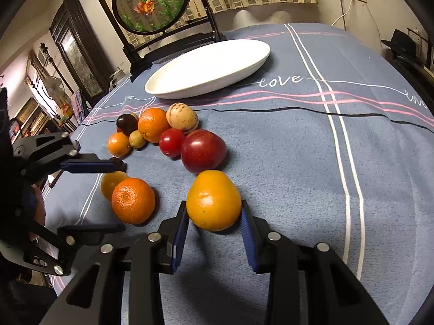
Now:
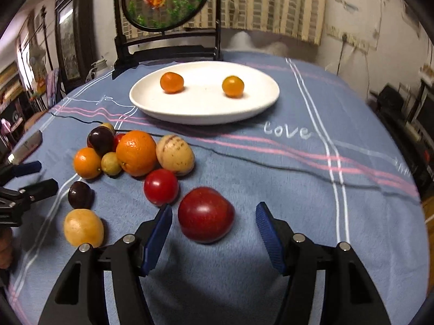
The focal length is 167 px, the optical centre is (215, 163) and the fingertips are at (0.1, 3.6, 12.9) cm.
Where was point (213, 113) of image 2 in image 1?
[210, 80]
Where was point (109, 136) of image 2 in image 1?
[133, 119]
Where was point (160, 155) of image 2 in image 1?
[168, 119]
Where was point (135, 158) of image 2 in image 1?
[151, 127]
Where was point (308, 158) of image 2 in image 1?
[301, 98]
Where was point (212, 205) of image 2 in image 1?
[203, 139]
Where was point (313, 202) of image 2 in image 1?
[307, 133]
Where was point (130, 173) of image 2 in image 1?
[151, 140]
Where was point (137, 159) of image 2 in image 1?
[153, 127]
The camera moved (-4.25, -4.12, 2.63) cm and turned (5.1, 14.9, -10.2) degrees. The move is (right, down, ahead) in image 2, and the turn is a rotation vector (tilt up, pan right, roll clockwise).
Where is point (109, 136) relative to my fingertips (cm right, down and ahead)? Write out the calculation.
Same point in image 1: (133, 119)
Lens distortion: too large to triangulate
Depth ~ 15.5 cm
Right of the camera ~ -11.5 cm
Down from the camera ~ -3.0 cm
From the fingertips = (right, down, depth) - fingertips = (-11.5, -3.0, 15.5) - (0.1, 3.6, 12.9) = (-11.6, -6.6, 2.6) cm
Between the fingers? no
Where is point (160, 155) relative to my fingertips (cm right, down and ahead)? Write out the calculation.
Same point in image 1: (168, 119)
Lens distortion: too large to triangulate
Depth ~ 14.5 cm
Right of the camera ~ -5.0 cm
Down from the camera ~ -0.7 cm
From the fingertips = (right, down, depth) - fingertips = (-5.0, -0.7, 14.5) - (0.1, 3.6, 12.9) = (-5.1, -4.3, 1.6) cm
Between the fingers? no
